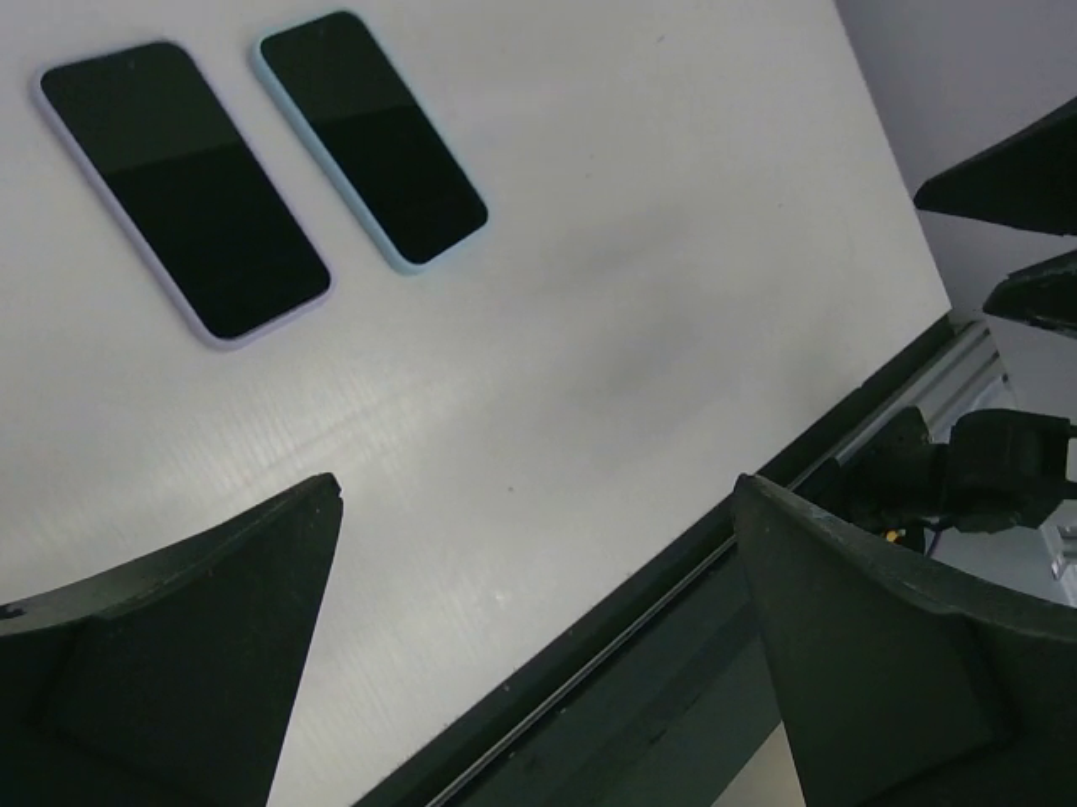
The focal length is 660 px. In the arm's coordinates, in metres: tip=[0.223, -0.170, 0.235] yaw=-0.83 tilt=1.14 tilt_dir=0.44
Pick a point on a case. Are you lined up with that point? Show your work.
Case: at (372, 138)
Spot straight below the gripper: (301, 509)
Offset right in the picture ≈ 0.025 m
Offset up in the picture ≈ 0.211 m
Picture right, in the arm's axes = (cos(yaw), sin(yaw)) = (cos(-0.83), sin(-0.83)) = (0.675, -0.738)
Picture up, in the arm's axes = (-sin(yaw), cos(yaw)) = (0.738, 0.675)
Move = offset right × picture right + offset up × picture up = 0.025 × (0.675, -0.738) + 0.211 × (0.738, 0.675) = (0.173, 0.124) m
Target = tip + move = (0.223, -0.170) + (0.173, 0.124) = (0.396, -0.046) m
Distance to move = √(0.173² + 0.124²) = 0.213 m
Lined up (within 0.02 m)? 0.213 ≥ 0.02, so no
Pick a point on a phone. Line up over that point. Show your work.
Phone: at (182, 189)
Spot straight below the gripper: (301, 509)
Offset right in the picture ≈ -0.067 m
Offset up in the picture ≈ 0.152 m
Picture right, in the arm's axes = (cos(yaw), sin(yaw)) = (cos(-0.83), sin(-0.83)) = (0.675, -0.738)
Picture up, in the arm's axes = (-sin(yaw), cos(yaw)) = (0.738, 0.675)
Move = offset right × picture right + offset up × picture up = -0.067 × (0.675, -0.738) + 0.152 × (0.738, 0.675) = (0.067, 0.152) m
Target = tip + move = (0.223, -0.170) + (0.067, 0.152) = (0.290, -0.018) m
Distance to move = √(0.067² + 0.152²) = 0.166 m
Already lined up (within 0.02 m)? 0.166 ≥ 0.02, so no
